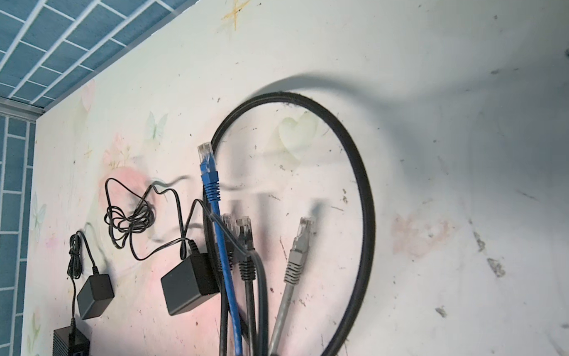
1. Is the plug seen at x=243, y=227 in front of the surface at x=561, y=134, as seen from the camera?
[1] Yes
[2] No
2
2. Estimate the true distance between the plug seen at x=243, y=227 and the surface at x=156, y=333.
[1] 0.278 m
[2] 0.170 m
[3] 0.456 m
2
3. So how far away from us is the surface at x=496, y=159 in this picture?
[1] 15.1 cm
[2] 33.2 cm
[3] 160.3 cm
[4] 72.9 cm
1
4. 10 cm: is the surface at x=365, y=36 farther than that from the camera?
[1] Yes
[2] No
1
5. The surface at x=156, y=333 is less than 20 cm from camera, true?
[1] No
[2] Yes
1
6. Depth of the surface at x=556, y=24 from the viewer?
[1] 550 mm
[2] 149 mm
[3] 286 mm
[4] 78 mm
2
